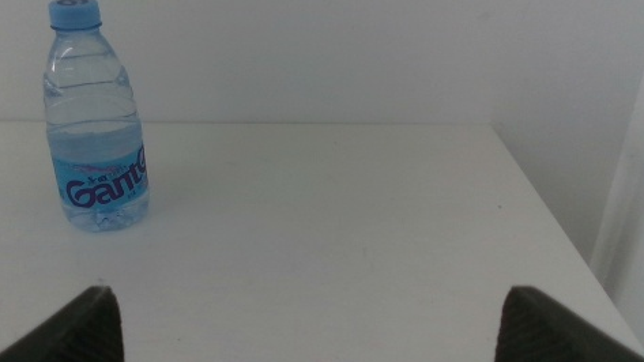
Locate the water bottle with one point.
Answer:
(94, 121)

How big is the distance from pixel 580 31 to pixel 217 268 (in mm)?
426

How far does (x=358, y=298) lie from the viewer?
1.312 ft

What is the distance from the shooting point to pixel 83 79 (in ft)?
1.314

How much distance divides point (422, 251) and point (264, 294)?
12.5 cm

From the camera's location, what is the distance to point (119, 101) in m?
0.422

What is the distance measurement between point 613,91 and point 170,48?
446 millimetres

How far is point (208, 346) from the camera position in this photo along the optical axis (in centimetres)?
35.3

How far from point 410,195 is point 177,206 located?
0.194 metres

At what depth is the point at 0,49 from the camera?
58.8 cm

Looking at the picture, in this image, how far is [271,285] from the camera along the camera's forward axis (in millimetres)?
407

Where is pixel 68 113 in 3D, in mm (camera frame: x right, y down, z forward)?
(-172, -46, 405)

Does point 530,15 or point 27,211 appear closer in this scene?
point 27,211

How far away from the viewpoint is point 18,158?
1.813 ft

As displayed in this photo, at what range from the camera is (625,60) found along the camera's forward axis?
0.633m

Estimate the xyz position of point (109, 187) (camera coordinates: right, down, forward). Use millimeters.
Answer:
(-152, 4, 431)

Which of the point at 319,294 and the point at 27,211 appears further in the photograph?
the point at 27,211

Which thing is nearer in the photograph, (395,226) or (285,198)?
(395,226)
